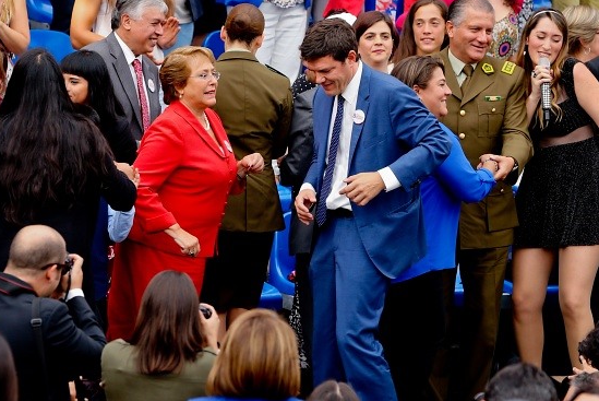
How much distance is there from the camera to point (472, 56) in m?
14.4

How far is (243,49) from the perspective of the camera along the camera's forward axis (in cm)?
1419

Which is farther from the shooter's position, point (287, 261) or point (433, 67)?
point (287, 261)

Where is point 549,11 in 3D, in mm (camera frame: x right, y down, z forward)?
(1393, -1052, 14616)

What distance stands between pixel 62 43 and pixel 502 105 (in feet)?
13.0

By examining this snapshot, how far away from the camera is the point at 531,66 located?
14717 mm

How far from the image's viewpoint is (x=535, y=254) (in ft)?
47.6

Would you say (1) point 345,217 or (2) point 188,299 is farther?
(1) point 345,217

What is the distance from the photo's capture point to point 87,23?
15907 mm

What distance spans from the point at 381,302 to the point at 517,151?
6.02 feet

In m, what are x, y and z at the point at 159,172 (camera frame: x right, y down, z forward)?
(-0.66, -0.13, 12.43)

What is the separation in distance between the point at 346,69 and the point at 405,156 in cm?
59

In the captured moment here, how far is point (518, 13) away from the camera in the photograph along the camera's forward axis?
59.3 feet

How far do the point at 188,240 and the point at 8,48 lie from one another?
3.61m

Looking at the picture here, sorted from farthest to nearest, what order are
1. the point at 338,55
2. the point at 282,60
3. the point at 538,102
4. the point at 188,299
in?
the point at 282,60 → the point at 538,102 → the point at 338,55 → the point at 188,299

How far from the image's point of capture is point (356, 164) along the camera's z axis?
1228 centimetres

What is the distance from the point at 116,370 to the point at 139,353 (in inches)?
4.6

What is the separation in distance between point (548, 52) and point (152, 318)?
17.7 ft

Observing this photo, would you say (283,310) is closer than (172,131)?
No

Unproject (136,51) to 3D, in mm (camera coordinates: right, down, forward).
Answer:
(-883, -806, 14221)

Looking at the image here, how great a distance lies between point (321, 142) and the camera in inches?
494

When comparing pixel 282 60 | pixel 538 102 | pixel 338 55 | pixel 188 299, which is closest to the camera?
pixel 188 299

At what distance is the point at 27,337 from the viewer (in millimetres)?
9495
